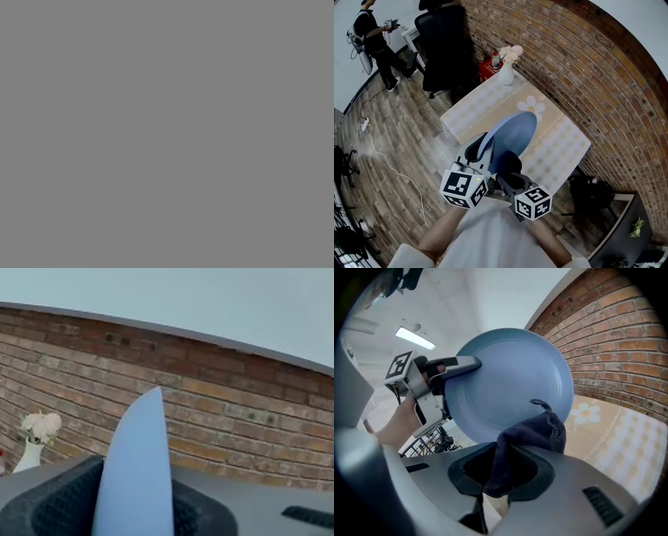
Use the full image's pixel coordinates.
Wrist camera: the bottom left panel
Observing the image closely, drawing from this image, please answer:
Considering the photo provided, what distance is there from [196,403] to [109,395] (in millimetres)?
363

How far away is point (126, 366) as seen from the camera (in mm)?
780

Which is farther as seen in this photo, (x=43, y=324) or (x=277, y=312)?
(x=43, y=324)

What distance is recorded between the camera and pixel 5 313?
2.468 ft

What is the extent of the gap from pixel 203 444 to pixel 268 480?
1.104 ft

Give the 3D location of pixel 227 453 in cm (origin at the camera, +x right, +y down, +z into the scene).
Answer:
(24.8, 20.9, 80.0)

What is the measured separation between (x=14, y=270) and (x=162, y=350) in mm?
907

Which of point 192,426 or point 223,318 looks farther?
point 192,426

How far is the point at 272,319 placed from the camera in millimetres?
654

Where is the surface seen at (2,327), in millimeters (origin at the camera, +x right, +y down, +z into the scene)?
(-941, -414, 753)

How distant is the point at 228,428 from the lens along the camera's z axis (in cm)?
79.8

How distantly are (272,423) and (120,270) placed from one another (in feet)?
2.91

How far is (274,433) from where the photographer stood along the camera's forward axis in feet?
2.64

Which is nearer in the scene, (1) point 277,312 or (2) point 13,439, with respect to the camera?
(1) point 277,312

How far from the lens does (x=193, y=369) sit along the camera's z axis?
790 millimetres

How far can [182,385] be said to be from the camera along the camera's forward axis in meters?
0.79

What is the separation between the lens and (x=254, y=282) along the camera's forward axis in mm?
646

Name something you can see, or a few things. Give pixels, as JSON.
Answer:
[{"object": "plate", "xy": [135, 509]}]
